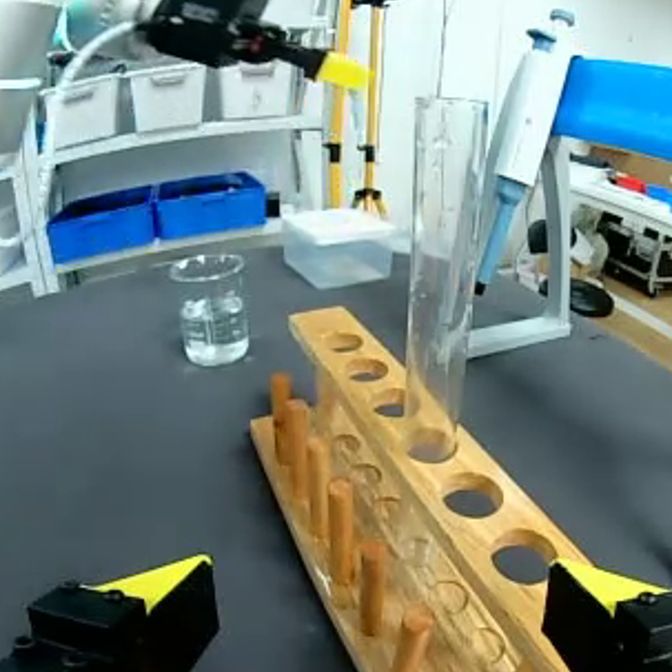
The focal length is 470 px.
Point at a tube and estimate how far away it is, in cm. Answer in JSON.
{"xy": [451, 127], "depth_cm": 10.6}
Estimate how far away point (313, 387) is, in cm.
36.3
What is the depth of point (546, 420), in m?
0.34
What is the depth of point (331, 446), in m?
0.28
